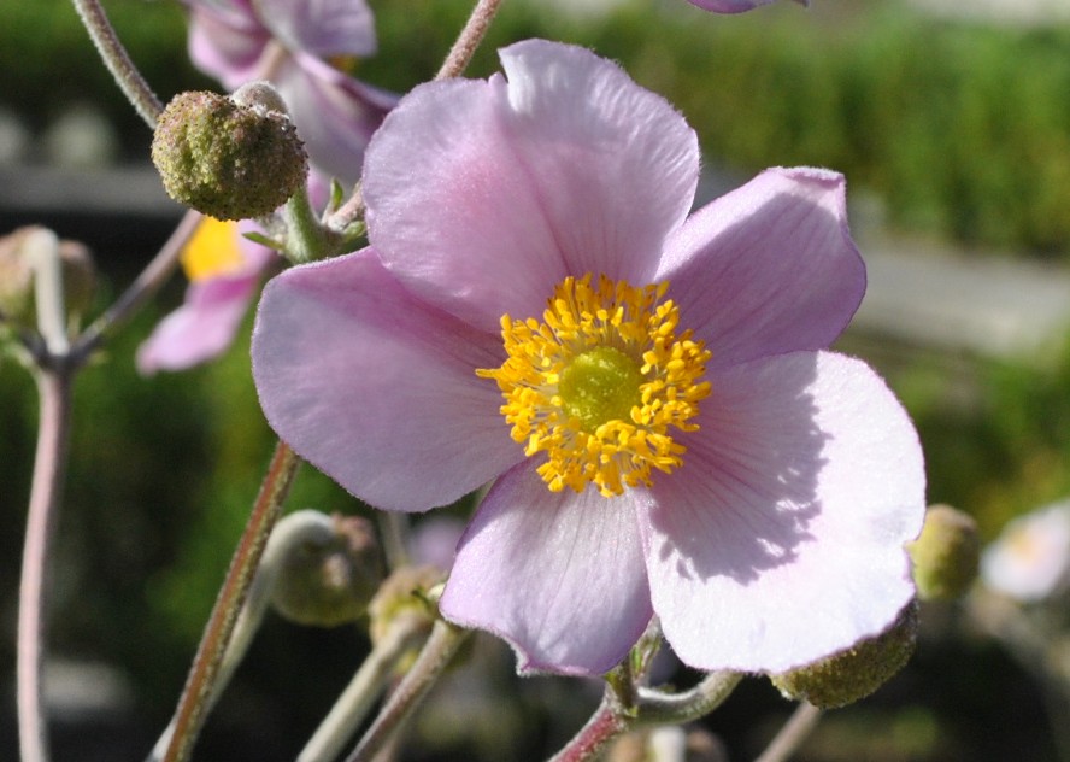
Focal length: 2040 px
A grasp on the flower bud at (229, 152) requires a jaw opening of about 0.013 m.
The pink flower at (605, 379) is approximately 0.060 m in width.
Measured across, the yellow stamen cluster at (601, 384) comes to 0.021 m.
